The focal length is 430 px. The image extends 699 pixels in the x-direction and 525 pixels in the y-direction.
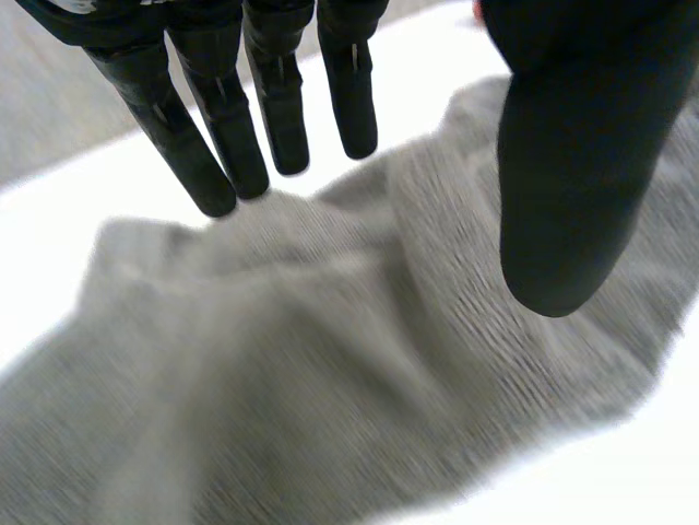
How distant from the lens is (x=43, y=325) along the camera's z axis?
12.39 inches

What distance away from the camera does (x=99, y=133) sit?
60.5cm

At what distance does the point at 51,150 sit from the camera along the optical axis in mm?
579

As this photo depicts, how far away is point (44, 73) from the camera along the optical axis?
541 mm

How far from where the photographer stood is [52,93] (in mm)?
554

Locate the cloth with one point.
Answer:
(329, 362)

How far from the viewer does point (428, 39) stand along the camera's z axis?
0.66 meters

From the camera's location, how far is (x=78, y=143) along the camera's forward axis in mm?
594

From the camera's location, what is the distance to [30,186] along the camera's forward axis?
540mm

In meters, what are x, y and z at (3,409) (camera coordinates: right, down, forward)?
(-0.204, 0.084, 0.250)
